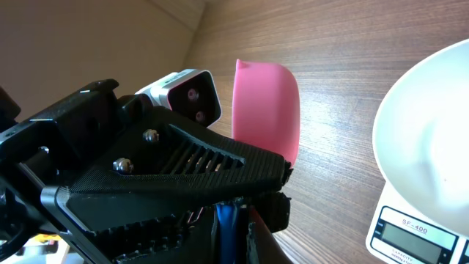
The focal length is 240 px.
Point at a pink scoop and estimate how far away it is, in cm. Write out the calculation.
Position in the image: (266, 94)
Opposite edges: (232, 109), (299, 114)
Size in the image = √((299 − 232)² + (114 − 109)²) = 67 px
Actual size ≈ 3.1 cm
Distance = focal length × actual size ÷ size in the image = 240 × 3.1 ÷ 67 = 11.1 cm
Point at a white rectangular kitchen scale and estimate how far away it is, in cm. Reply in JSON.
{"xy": [407, 240], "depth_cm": 26.0}
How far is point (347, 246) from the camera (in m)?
0.317
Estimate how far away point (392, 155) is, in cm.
23.8
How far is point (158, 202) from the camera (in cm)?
8.4
